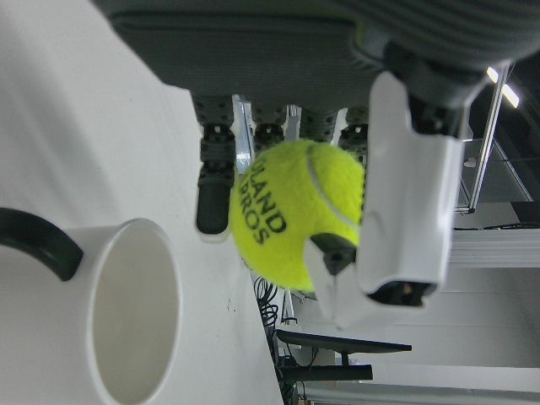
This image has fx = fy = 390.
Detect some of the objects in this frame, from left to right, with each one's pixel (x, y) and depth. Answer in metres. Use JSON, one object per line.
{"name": "white mug", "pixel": [89, 315], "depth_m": 0.159}
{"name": "black cable", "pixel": [265, 291], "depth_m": 0.990}
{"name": "black monitor", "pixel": [342, 346], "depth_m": 0.986}

